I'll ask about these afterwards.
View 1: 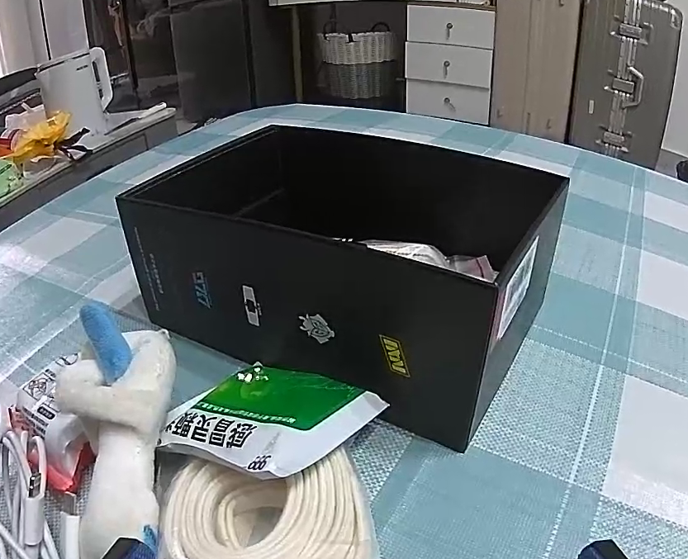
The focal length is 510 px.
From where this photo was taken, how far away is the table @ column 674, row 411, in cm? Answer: 19.2
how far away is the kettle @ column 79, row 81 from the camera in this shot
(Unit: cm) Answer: 102.2
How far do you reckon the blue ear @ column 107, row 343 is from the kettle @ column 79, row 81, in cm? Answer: 113.2
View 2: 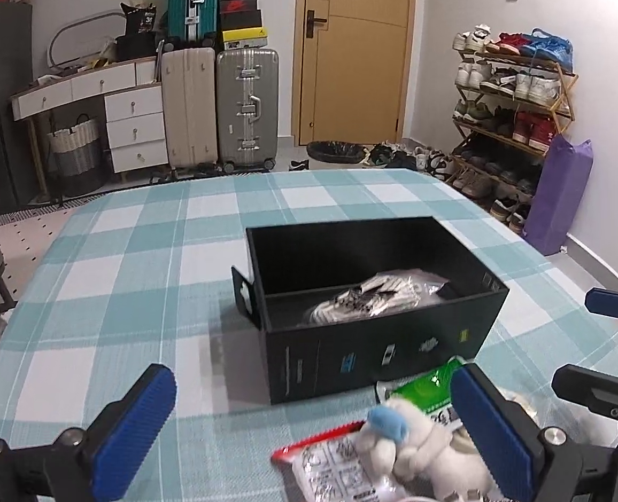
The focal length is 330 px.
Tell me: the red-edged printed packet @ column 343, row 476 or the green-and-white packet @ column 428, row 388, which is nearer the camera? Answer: red-edged printed packet
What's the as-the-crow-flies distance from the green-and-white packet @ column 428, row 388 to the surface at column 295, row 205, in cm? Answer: 34.3
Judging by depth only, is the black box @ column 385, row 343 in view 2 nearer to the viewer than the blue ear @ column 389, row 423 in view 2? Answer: No
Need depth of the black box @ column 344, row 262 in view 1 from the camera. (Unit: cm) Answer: 16.7
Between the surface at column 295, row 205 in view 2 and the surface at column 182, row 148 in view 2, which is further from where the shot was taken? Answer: surface at column 182, row 148 in view 2
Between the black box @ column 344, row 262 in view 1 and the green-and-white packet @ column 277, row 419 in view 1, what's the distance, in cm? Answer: 5.5
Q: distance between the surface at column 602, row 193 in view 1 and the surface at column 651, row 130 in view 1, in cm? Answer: 146.7
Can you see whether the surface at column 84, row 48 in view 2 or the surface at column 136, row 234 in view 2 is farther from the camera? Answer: surface at column 84, row 48 in view 2
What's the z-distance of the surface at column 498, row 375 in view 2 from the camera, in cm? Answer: 22.9
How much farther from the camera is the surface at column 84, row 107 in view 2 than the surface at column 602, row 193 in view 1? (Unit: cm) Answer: 125.7
